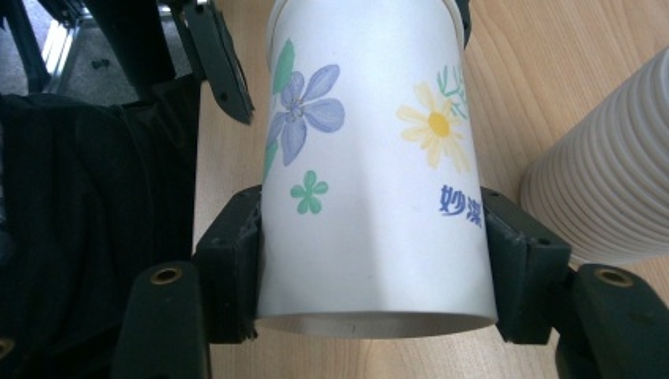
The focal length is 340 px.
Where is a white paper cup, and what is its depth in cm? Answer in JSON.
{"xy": [371, 158], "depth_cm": 6.8}
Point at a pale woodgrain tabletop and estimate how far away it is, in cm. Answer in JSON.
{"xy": [535, 71], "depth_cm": 24.0}
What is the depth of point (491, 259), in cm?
7.7
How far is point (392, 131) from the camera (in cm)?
7.0
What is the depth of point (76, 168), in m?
0.261
